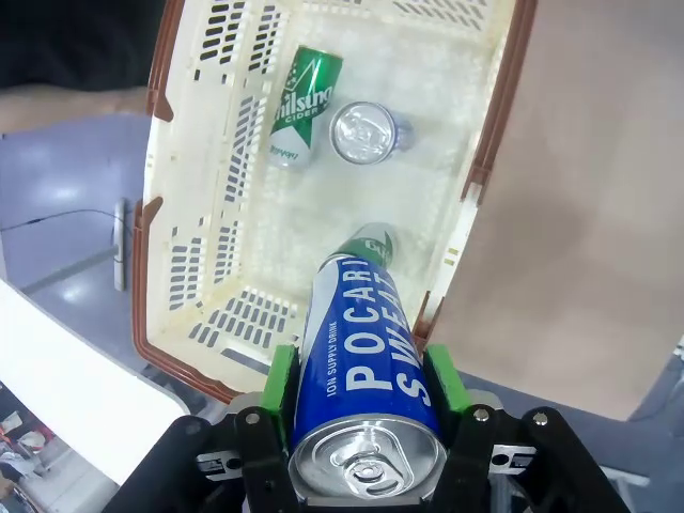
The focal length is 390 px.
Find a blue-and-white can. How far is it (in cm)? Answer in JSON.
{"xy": [367, 430], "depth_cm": 9.9}
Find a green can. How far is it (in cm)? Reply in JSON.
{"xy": [314, 70], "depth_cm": 36.0}
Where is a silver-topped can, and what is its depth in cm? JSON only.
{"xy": [367, 133], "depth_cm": 29.0}
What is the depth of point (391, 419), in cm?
9.8
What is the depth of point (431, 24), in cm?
34.9
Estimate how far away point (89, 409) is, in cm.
81.5
